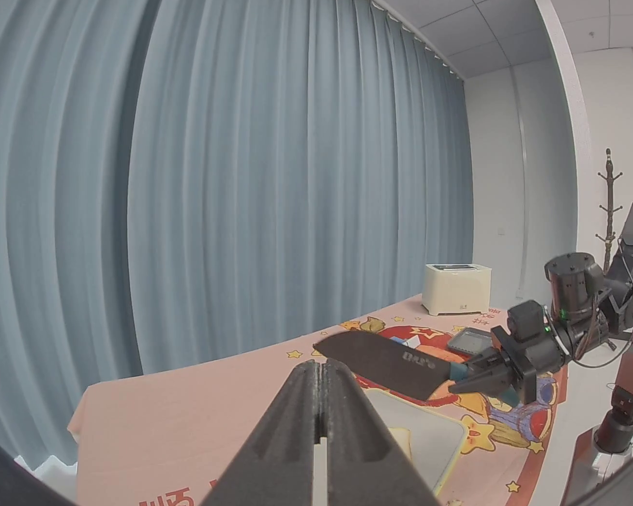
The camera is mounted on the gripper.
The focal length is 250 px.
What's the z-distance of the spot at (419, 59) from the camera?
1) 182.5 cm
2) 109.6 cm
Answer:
1) 182.5 cm
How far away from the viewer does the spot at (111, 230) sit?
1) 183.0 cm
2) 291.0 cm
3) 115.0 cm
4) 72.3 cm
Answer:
4) 72.3 cm
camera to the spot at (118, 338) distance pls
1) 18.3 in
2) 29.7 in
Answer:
2) 29.7 in
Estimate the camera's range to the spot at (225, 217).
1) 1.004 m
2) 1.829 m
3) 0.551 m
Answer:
1) 1.004 m
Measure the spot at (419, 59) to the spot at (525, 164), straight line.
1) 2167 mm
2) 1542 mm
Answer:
2) 1542 mm
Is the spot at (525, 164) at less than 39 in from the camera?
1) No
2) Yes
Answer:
1) No
